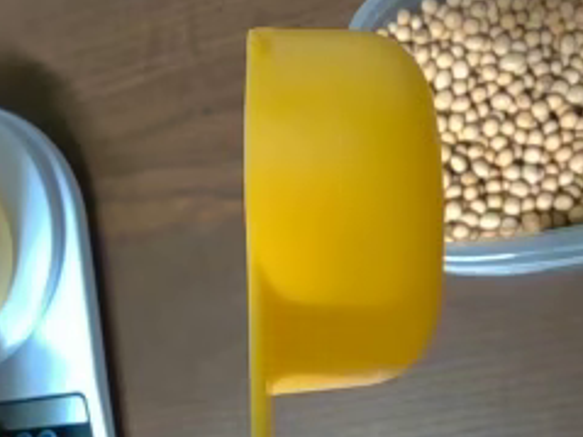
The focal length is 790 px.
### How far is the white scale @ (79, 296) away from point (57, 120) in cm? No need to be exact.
10

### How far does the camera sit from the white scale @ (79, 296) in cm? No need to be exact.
38

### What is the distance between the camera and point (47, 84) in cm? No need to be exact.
43

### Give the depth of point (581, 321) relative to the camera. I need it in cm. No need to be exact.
34

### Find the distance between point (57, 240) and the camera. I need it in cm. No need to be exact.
38

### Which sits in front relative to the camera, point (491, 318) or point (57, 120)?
point (491, 318)

